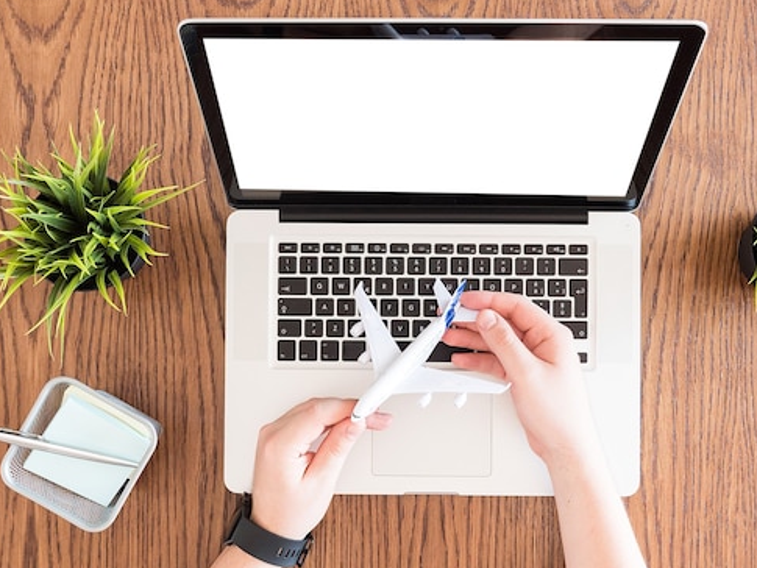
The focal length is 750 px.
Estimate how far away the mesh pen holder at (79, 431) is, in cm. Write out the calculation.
Edges: (0, 431), (120, 511)
Physical size ≈ 15.9 cm
Size in the image = √((120 − 0)² + (511 − 431)²) = 144 px
Distance = focal length × physical size / size in the image = 750 × 15.9 / 144 = 82.8 cm
